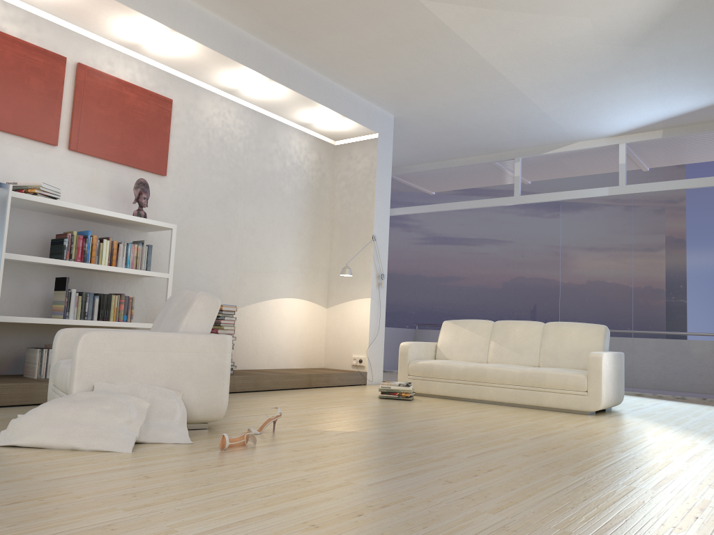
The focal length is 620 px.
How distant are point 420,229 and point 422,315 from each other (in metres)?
2.00

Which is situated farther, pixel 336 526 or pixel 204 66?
pixel 204 66

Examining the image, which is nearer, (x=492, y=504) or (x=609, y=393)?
(x=492, y=504)

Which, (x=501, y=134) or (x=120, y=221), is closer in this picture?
(x=120, y=221)

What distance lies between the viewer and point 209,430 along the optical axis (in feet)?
12.2

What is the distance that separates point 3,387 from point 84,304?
100 centimetres

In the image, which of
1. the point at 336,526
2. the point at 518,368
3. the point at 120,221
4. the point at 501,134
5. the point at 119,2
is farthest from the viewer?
the point at 501,134

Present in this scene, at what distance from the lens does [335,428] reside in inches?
159

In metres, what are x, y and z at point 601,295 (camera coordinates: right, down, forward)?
(3.42, 0.39, 8.65)

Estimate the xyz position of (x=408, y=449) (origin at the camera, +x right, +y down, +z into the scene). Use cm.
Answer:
(29, 101, 342)

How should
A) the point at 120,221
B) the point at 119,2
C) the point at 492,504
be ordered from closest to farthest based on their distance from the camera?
1. the point at 492,504
2. the point at 119,2
3. the point at 120,221

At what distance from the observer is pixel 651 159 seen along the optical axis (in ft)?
30.9

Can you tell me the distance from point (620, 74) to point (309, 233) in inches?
160

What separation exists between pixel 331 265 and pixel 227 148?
7.12 ft

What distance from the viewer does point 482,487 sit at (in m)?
2.62

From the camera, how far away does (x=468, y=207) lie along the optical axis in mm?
10027

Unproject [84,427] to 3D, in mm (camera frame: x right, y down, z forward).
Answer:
(-1339, 787, 3040)

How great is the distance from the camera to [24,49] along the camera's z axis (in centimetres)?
510

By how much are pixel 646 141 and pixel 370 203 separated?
4046 mm

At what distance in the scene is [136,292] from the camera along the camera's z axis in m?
5.93

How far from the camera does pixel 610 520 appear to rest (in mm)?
2224

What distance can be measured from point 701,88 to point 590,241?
254 cm

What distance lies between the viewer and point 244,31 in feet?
20.3
